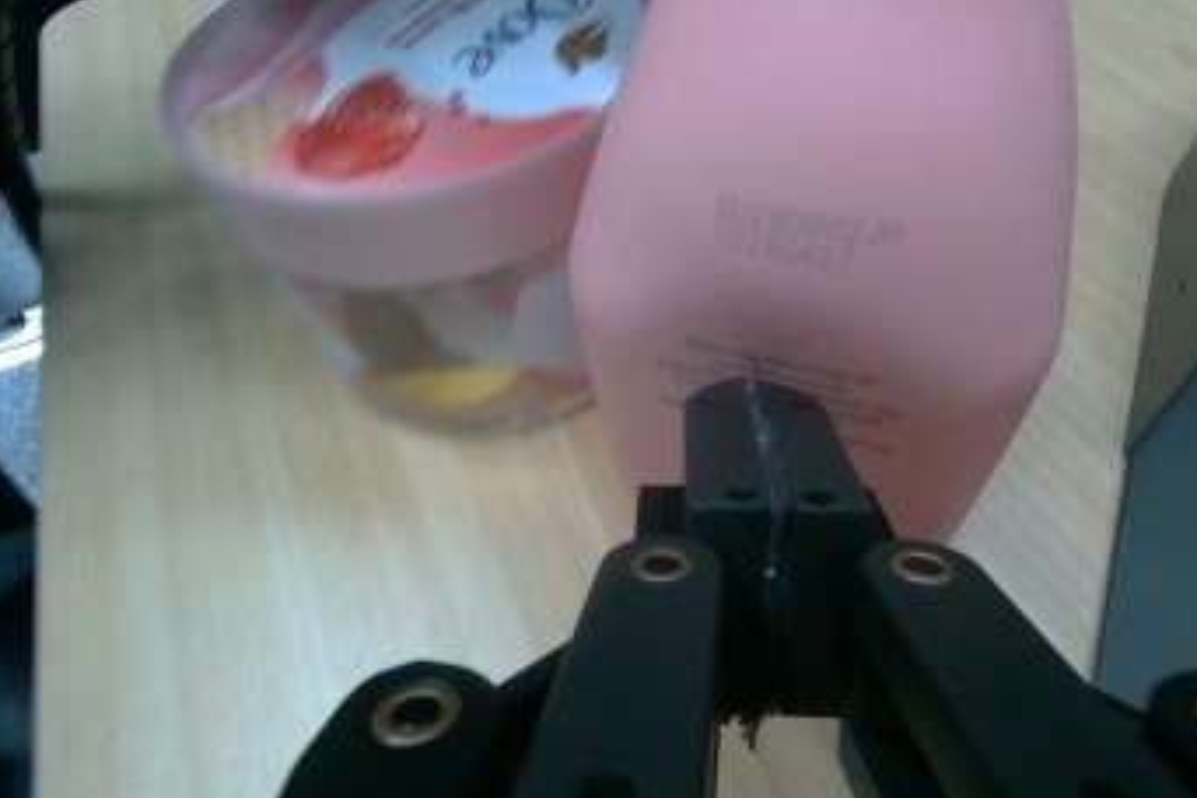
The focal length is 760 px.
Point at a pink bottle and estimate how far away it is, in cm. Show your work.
Position in the image: (824, 229)
Endpoints: (576, 241), (1065, 270)
Size in the image = √((1065 - 576)² + (270 - 241)²) = 490 px
Physical size ≈ 7.1 cm
Distance from the camera = focal length × physical size / size in the image = 760 × 7.1 / 490 = 11.0 cm
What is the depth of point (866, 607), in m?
0.070
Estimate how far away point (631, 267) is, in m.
0.110
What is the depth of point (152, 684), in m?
0.148
